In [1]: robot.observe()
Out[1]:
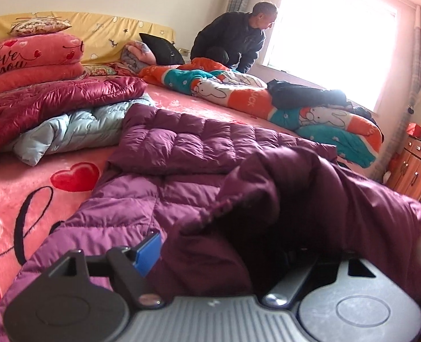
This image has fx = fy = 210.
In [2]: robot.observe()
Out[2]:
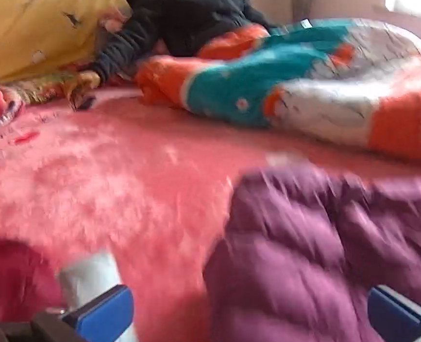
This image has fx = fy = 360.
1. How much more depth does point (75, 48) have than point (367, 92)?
735 mm.
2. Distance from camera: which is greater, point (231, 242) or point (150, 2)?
Point (150, 2).
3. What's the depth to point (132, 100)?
946 mm.
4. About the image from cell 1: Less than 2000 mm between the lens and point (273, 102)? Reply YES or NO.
YES.
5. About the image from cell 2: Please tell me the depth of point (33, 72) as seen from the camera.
1226 mm.
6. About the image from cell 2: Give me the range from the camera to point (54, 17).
1255 mm.
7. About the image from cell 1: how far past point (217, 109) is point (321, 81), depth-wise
1062 mm.
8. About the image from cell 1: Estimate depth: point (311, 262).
81 mm.
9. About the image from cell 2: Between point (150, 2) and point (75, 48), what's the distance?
358 mm.
